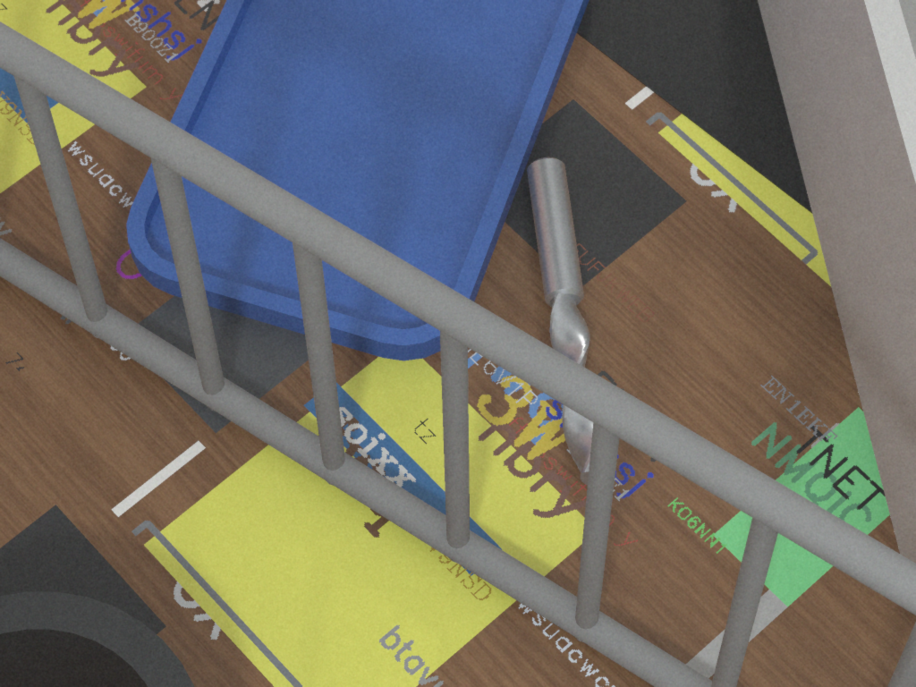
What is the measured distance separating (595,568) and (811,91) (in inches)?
7.32

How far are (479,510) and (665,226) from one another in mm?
117

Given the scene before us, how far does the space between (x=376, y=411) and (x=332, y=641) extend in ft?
0.254

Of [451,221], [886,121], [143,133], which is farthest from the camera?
[451,221]

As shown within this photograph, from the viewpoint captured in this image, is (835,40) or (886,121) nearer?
(886,121)

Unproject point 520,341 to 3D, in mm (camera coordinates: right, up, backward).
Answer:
(15, 1, -599)

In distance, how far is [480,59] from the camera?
0.823m

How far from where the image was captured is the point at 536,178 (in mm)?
793

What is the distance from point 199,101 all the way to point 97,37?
5.1 centimetres

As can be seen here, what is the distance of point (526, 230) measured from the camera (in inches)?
31.37

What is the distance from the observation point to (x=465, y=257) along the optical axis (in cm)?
78.8

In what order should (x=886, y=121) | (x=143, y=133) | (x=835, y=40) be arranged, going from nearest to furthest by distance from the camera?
(x=143, y=133) < (x=886, y=121) < (x=835, y=40)

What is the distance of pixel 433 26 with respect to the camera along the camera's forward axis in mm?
830

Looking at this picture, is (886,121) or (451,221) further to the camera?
(451,221)

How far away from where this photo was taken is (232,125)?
2.665ft

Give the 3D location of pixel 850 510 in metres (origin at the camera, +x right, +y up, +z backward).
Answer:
(0.120, -0.051, -0.750)

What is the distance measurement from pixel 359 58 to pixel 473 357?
0.118 meters

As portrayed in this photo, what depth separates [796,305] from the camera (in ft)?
2.569

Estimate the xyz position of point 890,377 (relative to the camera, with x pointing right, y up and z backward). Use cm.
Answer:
(12.8, -1.0, -72.3)

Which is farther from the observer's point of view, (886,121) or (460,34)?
(460,34)

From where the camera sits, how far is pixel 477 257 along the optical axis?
2.558ft

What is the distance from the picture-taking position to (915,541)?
2.365 feet

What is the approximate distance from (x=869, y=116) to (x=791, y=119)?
108 millimetres
